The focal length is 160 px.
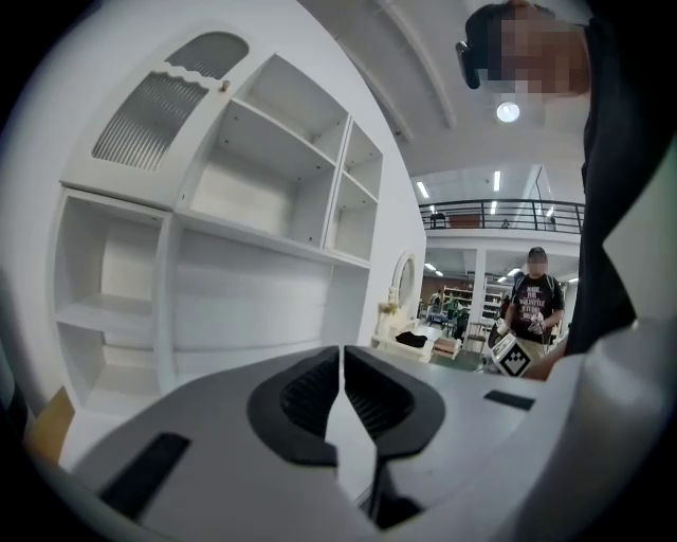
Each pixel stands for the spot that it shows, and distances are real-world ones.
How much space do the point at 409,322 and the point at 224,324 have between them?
1.61 m

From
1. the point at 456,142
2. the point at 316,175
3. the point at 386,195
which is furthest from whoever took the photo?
the point at 456,142

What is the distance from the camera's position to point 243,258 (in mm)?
538

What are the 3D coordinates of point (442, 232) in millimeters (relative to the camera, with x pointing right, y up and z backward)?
(2675, 975, -3651)

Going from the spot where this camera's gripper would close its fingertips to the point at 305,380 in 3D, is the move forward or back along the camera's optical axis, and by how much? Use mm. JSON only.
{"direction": "back", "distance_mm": 37}

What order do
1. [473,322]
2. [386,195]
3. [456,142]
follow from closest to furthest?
[386,195] < [473,322] < [456,142]

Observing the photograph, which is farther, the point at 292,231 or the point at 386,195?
the point at 386,195

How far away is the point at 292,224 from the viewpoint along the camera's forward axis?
63.3 centimetres

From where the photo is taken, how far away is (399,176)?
142.1cm

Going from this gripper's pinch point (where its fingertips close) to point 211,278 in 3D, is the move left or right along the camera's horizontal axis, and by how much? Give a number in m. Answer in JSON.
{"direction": "left", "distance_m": 0.443}

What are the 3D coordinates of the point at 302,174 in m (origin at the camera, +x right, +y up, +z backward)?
(-0.146, 0.383, -0.573)

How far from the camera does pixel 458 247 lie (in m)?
3.39

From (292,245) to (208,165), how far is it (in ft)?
1.40

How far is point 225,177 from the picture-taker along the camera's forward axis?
448 millimetres

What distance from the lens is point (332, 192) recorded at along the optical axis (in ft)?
1.67

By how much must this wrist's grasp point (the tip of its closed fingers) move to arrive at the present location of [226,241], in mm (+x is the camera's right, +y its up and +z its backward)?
(-398, 152, -378)

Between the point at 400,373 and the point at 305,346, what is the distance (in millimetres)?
807

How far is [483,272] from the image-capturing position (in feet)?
9.55

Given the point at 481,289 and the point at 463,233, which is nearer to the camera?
the point at 481,289

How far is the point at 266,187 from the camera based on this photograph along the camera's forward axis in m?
0.56

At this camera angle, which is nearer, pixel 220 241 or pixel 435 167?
pixel 220 241

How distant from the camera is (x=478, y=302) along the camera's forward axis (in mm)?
2896

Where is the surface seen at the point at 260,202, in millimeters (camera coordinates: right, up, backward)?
(-302, 261, -557)

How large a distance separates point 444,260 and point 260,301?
19.754ft

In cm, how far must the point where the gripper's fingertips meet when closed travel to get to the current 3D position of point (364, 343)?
122.5

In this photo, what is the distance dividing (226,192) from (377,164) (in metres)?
0.72

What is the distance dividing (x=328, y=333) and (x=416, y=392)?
81.4 cm
